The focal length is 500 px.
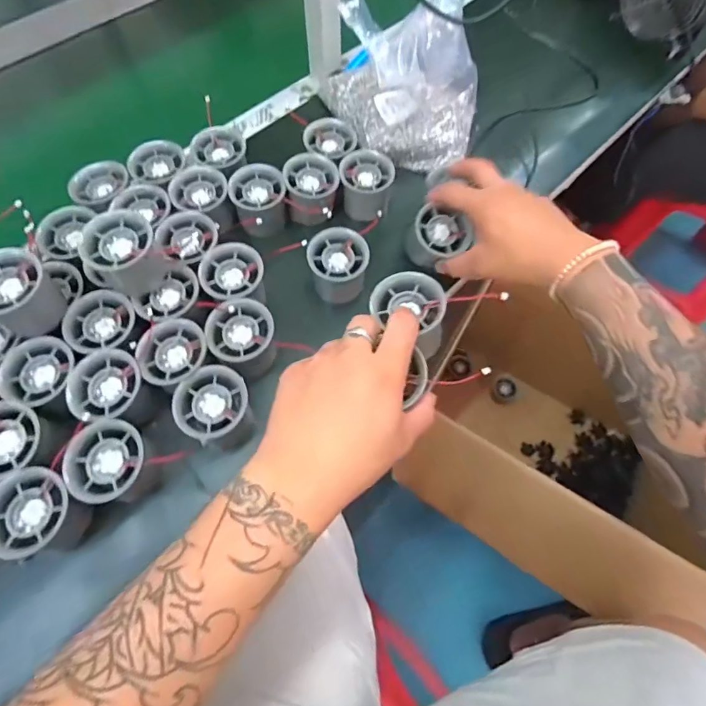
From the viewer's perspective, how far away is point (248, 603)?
276 mm

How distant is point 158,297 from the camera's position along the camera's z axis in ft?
1.441

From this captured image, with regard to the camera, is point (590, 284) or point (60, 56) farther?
point (60, 56)

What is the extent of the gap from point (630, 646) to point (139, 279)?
635 mm

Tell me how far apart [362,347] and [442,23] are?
0.385 m

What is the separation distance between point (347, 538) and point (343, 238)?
39.5cm

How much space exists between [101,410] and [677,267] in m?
1.720

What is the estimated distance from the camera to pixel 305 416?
0.308 metres

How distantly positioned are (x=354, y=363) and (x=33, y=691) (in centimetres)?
22.0

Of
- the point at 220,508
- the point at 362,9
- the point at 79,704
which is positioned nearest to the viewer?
the point at 79,704

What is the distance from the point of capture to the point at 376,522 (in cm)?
110.8

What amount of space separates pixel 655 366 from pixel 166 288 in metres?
0.394

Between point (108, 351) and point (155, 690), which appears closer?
point (155, 690)

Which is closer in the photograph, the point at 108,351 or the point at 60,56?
the point at 108,351

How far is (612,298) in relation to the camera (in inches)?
14.28

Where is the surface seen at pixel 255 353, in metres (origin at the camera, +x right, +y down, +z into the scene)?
(-0.082, -0.003, 0.421)

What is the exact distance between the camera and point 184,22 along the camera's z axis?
3.619ft

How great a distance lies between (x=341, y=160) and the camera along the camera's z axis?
490 millimetres

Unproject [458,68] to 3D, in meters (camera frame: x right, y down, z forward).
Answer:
(0.120, -0.322, 0.520)

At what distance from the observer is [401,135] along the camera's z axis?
527 millimetres

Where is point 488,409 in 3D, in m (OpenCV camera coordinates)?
(0.319, 0.124, 1.196)

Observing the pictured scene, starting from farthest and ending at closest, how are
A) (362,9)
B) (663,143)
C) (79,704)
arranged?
1. (663,143)
2. (362,9)
3. (79,704)

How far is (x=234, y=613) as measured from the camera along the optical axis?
0.272m
